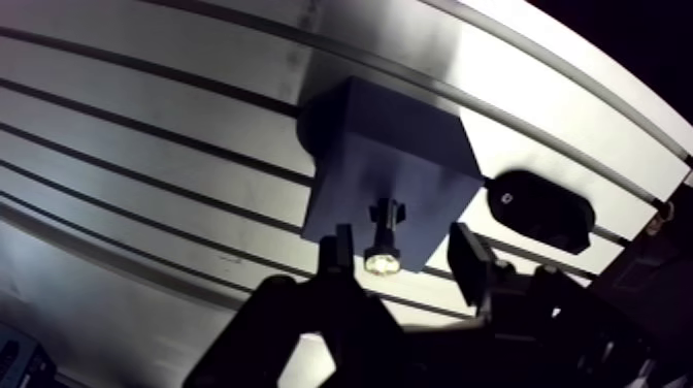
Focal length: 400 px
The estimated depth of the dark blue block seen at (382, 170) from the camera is nineteen centimetres.
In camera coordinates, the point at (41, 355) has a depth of fifty-six centimetres.
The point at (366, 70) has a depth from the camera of twenty-three centimetres.
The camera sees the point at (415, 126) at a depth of twenty-one centimetres.
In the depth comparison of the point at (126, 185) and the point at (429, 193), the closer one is the point at (429, 193).
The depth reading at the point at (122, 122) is twenty-seven centimetres.
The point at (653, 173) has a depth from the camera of twenty-four centimetres.
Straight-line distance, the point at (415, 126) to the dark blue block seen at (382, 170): four centimetres.
